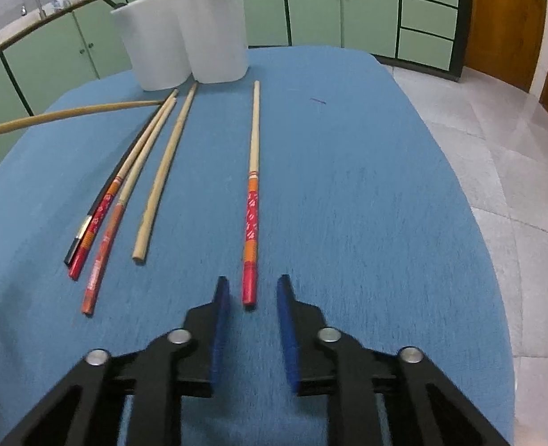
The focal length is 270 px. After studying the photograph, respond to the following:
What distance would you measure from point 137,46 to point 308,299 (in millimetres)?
313

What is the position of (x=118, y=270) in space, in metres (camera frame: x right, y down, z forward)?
(-0.091, 0.029, 0.142)

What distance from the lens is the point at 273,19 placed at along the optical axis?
4.872 feet

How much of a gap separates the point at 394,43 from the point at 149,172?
1812 millimetres

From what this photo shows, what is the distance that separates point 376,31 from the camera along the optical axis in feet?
4.358

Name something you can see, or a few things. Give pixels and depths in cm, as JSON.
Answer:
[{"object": "black chopstick", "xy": [102, 192], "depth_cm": 18.0}, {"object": "blue tablecloth", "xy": [364, 187], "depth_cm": 16.7}, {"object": "red-patterned chopstick", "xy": [251, 196], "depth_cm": 16.5}, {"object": "bare wooden chopstick", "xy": [164, 173], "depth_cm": 18.3}]

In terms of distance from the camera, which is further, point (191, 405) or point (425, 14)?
point (425, 14)

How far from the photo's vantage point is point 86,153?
226 mm

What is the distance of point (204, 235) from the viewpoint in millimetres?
153

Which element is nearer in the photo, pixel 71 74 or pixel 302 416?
pixel 302 416

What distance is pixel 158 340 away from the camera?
0.233ft

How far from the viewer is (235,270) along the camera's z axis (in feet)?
0.454

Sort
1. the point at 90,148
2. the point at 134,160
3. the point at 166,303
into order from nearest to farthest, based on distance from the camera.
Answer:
the point at 166,303 < the point at 134,160 < the point at 90,148

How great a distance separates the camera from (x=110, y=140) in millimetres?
232

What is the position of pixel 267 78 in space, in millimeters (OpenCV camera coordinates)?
(-4, -161, 277)

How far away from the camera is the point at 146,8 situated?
197 mm

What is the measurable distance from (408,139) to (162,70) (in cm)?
27.5

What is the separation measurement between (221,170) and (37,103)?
1497 millimetres
